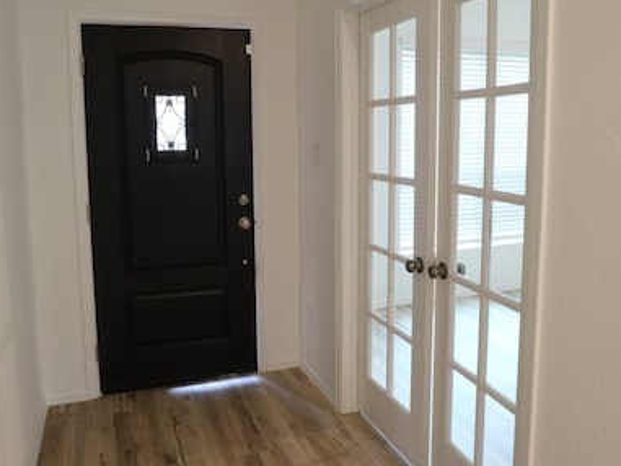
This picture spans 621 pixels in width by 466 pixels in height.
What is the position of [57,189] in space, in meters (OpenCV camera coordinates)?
(-1.36, -0.24, 2.72)

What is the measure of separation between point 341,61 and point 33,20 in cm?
159

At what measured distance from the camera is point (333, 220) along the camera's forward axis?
269cm

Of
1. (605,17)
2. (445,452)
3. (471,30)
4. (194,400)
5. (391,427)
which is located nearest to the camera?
(605,17)

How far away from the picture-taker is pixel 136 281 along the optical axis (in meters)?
2.96

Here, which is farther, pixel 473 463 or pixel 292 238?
pixel 292 238

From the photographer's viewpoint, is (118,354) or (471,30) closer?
(471,30)

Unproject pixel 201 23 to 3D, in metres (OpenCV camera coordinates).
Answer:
(-0.62, -1.18, 2.79)

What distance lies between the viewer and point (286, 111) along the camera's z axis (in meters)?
3.05

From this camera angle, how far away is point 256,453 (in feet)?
8.13

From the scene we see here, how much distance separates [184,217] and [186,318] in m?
0.61

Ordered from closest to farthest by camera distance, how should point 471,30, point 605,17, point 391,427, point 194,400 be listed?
point 605,17
point 471,30
point 391,427
point 194,400

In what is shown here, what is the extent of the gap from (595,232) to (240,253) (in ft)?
7.06

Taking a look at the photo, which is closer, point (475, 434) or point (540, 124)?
point (540, 124)

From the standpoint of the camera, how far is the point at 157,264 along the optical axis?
9.78ft

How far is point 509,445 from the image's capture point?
180cm

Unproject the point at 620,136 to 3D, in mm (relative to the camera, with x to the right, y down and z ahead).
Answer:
(701, -223, 1182)

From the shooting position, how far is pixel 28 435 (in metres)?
2.31

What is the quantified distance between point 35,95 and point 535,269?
2.48 metres

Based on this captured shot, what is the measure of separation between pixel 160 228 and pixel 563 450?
2218 millimetres

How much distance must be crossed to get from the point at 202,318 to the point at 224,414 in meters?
0.58

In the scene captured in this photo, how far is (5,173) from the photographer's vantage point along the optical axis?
2.07 metres

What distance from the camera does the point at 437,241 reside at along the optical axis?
6.67 feet
